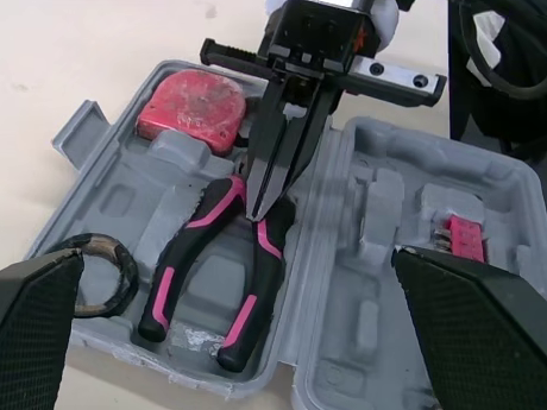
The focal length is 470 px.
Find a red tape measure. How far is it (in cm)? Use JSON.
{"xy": [187, 109], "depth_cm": 28.5}
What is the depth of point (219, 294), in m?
0.224
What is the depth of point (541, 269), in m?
0.242
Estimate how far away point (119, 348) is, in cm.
19.1
